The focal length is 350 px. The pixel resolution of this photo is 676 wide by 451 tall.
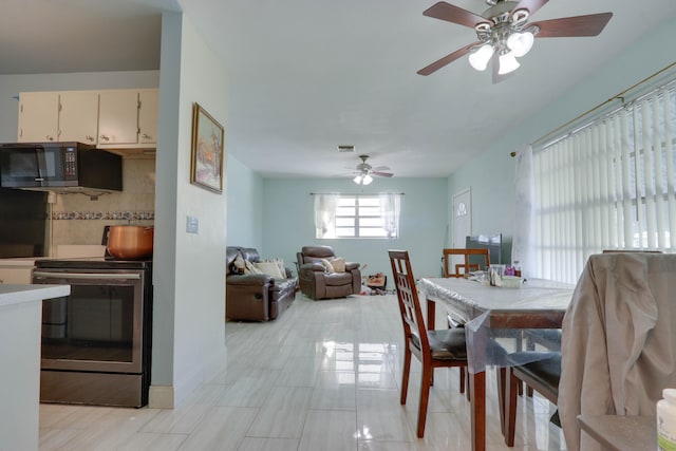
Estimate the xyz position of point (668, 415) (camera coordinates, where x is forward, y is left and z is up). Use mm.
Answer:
(501, -479, -276)

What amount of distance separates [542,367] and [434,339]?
0.56m

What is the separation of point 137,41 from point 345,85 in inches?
66.6

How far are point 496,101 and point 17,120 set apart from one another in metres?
4.55

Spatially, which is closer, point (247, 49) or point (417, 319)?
point (417, 319)

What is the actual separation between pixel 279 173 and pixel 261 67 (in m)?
4.62

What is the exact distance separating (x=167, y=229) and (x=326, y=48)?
1728 mm

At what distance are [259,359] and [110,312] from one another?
4.20ft

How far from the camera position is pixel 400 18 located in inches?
87.8

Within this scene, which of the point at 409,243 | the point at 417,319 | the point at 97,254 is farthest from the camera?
the point at 409,243

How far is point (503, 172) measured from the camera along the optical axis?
477cm

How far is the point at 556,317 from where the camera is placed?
136 centimetres

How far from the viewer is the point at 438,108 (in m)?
3.75

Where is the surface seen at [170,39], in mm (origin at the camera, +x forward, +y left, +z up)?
(2219, 1074, 1193)

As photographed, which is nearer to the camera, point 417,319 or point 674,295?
point 674,295

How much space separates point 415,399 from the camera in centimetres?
223

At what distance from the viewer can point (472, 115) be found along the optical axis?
13.0 feet

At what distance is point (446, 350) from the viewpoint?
5.83 ft

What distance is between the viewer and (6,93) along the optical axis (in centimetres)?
312

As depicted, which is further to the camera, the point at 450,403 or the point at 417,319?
the point at 450,403

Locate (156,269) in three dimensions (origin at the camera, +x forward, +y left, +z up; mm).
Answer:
(2146, 1125, -275)

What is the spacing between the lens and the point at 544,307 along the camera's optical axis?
1.41m

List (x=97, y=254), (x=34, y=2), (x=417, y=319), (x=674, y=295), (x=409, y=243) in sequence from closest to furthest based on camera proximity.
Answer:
(x=674, y=295) < (x=417, y=319) < (x=34, y=2) < (x=97, y=254) < (x=409, y=243)
